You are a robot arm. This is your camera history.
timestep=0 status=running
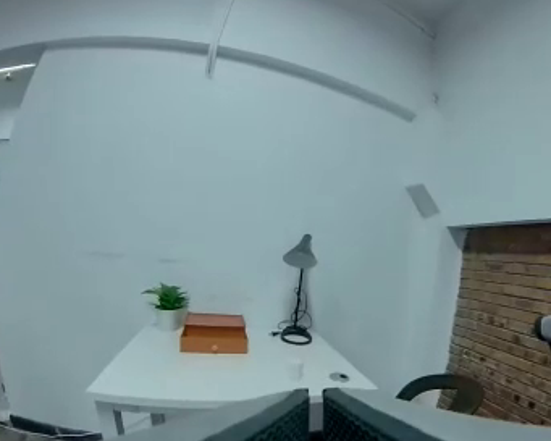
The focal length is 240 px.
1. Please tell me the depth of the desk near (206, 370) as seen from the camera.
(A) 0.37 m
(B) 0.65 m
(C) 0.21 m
B
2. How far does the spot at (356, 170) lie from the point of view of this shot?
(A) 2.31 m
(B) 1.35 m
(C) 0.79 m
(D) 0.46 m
B
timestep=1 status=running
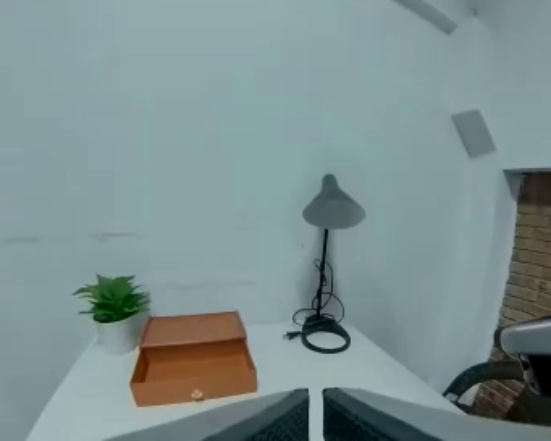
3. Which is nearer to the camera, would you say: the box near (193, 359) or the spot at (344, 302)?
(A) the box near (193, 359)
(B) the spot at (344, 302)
A
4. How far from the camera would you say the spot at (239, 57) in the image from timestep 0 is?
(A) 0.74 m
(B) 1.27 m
B
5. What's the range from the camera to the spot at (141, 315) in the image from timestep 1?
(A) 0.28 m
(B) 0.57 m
B
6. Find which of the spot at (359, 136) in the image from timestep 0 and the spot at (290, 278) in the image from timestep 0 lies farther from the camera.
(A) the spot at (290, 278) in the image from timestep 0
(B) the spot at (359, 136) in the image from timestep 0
B
